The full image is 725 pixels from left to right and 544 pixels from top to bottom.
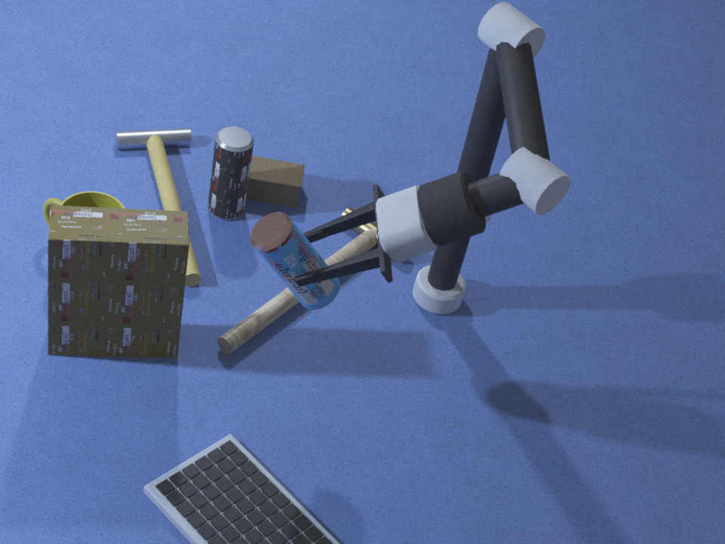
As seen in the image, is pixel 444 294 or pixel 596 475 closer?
pixel 596 475

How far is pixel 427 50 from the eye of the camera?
2.25 m

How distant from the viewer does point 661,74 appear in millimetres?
2324

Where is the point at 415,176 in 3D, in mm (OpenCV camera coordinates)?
(82, -147, 2003)

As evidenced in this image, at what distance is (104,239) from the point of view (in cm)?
150.7

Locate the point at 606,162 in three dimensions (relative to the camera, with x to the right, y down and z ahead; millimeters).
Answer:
(395, -177, 2110)

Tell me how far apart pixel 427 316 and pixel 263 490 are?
1.285ft

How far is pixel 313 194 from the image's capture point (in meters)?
1.93

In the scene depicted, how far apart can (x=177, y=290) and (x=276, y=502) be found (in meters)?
0.28

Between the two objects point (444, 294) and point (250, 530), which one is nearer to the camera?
point (250, 530)

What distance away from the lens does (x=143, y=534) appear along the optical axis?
4.818 ft

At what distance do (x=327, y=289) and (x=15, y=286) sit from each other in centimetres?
44.9

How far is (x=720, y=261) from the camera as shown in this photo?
78.01 inches

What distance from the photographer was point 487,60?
1534 millimetres

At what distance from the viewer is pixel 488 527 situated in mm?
1555

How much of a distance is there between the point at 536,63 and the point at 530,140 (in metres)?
0.89

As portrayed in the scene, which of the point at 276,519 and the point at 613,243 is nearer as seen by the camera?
the point at 276,519
